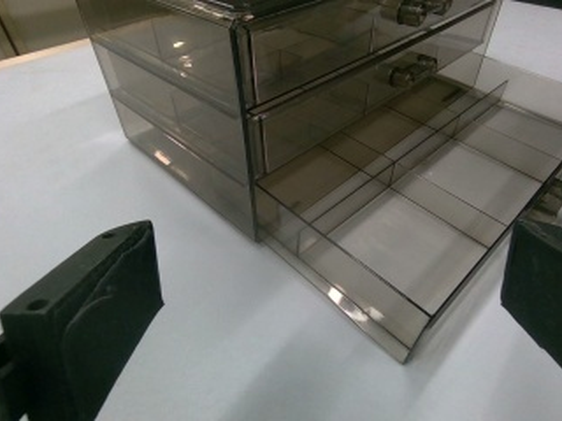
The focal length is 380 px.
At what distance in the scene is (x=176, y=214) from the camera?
0.202 metres

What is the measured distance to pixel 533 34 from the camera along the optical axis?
39.2 centimetres

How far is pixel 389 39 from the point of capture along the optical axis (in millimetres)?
187

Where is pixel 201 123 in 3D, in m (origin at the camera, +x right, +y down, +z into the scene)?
(-0.035, -0.038, 0.168)

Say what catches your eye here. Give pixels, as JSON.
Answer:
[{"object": "small clear handle", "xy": [547, 207]}]

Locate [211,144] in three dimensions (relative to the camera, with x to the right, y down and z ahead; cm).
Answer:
(-3.1, -2.9, 17.1)

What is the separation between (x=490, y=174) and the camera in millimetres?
226

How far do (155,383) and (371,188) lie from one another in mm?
145

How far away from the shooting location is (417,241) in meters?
0.188

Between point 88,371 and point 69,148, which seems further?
point 69,148

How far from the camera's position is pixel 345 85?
177 mm

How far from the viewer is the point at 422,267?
0.579 ft

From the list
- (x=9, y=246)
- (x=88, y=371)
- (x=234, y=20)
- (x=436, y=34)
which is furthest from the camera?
(x=436, y=34)

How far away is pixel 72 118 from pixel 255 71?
0.192 m

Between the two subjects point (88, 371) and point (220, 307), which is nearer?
point (88, 371)

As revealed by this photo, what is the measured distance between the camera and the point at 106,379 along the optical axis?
2.81 inches

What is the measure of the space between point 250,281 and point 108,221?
3.30 inches

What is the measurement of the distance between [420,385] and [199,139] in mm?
137
